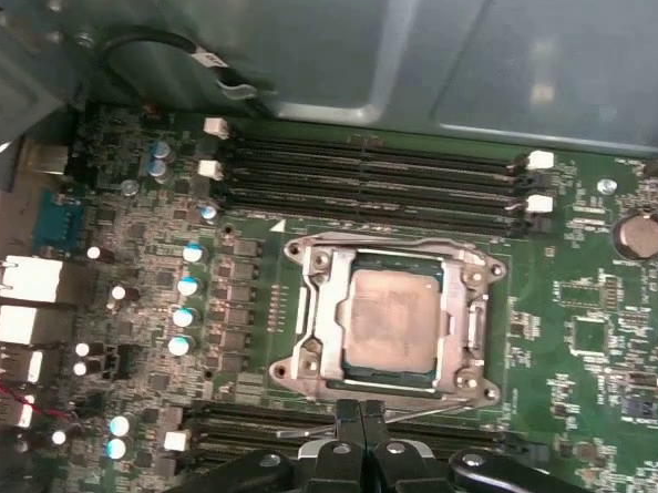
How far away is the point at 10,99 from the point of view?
0.482ft

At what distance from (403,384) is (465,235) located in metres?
0.075

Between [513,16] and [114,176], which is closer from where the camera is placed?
[513,16]

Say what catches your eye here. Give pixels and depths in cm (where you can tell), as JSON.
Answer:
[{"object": "thin silvery lever wire", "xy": [418, 414]}, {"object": "silvery cpu cover", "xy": [332, 311], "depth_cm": 19.4}]

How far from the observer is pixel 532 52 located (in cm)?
14.8

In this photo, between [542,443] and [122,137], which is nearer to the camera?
[542,443]

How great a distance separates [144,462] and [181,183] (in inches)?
4.95

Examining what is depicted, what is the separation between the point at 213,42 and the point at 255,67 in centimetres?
2.0

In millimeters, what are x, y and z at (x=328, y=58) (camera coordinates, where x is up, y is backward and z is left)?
(73, -170, 0)

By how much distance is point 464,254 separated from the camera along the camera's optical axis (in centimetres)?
20.3

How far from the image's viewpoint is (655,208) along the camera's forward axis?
0.688ft

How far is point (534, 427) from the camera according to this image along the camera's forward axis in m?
0.193

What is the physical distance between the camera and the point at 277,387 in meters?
0.195

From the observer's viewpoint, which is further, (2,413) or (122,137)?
(122,137)

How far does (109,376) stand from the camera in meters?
0.186

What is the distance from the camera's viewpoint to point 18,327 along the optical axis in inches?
6.73

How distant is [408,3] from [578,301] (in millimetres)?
152

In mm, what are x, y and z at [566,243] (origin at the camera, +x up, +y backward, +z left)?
(2, -206, -113)
